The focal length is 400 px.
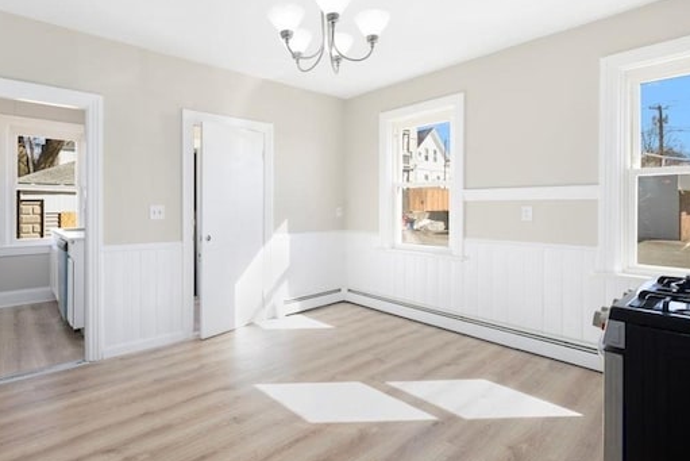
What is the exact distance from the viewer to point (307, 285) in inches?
183

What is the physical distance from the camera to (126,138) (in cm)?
311

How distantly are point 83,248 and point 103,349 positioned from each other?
95 cm

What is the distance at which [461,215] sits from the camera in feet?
12.5

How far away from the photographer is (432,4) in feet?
8.74

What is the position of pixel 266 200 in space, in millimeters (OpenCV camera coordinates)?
(-840, -319, 4154)

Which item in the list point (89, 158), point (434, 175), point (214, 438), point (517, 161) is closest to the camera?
point (214, 438)

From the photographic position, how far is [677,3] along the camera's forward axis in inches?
106

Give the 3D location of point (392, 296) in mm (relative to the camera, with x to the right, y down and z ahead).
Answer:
(508, 726, 4485)

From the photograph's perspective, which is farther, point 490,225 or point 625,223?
point 490,225

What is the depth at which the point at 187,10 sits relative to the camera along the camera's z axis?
8.53ft

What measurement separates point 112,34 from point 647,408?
12.3 feet

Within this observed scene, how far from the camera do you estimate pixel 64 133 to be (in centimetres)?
482

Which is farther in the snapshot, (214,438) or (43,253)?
(43,253)

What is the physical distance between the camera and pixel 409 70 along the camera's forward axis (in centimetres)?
394

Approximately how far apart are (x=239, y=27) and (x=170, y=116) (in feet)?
3.41

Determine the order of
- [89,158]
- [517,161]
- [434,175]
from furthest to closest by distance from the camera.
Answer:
[434,175] > [517,161] > [89,158]

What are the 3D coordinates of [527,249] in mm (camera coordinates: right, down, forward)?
(1498, 150, 3427)

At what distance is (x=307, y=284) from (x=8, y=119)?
13.2 ft

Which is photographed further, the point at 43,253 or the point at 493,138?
the point at 43,253

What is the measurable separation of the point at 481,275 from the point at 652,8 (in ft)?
7.45

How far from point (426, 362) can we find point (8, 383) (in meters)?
2.99

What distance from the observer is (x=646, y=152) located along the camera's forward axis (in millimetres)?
2937
